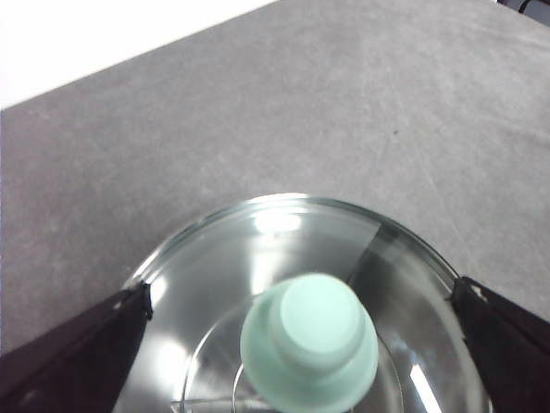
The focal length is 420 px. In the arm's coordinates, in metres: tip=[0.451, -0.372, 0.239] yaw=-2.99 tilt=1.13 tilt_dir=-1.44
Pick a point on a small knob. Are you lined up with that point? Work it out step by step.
Small knob: pixel (309, 344)
Where the gripper would land if lowered straight down: (304, 312)
Gap right in the picture ~ 0.002 m
Gap up in the picture ~ -0.009 m
Picture right, in the arm's axes = (cos(yaw), sin(yaw)) = (cos(-2.99), sin(-2.99)) = (-0.989, -0.151)
Picture up, in the arm's axes = (-sin(yaw), cos(yaw)) = (0.151, -0.989)
Move = gap right * picture right + gap up * picture up = 0.002 * (-0.989, -0.151) + (-0.009) * (0.151, -0.989) = (-0.003, 0.009) m
Goal = tip + move = (0.451, -0.372) + (-0.003, 0.009) = (0.448, -0.363) m
Length of the move = sqrt((-0.003)**2 + 0.009**2) = 0.009 m
Lined up (within 0.02 m)? 0.009 < 0.02, so yes
